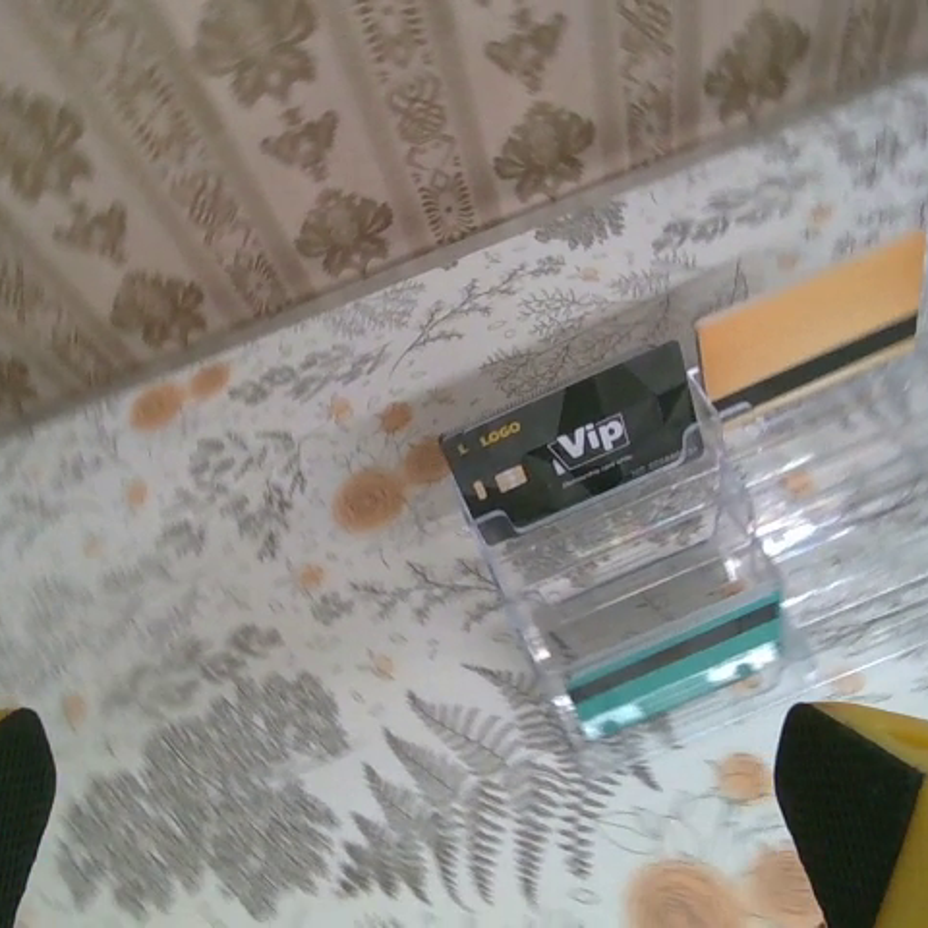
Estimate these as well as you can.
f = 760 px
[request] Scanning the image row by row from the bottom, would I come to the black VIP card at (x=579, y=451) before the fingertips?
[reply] No.
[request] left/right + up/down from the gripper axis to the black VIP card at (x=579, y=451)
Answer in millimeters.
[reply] Shift 66 mm to the right and 49 mm down.
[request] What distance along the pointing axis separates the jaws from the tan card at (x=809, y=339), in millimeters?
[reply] Still 204 mm.
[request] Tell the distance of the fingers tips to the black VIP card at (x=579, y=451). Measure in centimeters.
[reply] The gap is 20.9 cm.
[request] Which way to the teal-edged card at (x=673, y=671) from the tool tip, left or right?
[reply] Should be right.
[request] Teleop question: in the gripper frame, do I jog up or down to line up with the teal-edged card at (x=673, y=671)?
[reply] Go down.
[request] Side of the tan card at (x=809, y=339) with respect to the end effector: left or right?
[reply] Should be right.
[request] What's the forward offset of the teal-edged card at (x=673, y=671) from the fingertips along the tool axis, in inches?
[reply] About 6.3 in.
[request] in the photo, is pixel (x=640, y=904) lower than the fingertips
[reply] Yes.
